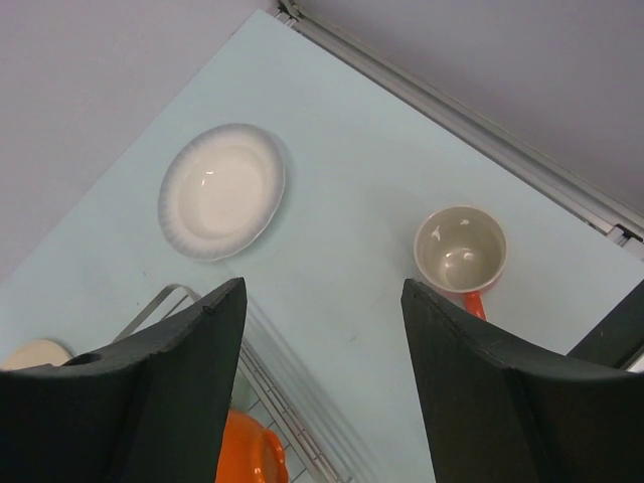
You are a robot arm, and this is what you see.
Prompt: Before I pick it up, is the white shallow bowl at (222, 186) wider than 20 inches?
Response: no

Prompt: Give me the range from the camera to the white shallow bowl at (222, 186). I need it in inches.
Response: 23.1

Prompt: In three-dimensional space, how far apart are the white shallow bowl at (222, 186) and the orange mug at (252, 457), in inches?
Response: 15.2

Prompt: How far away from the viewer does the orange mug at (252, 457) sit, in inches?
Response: 12.5

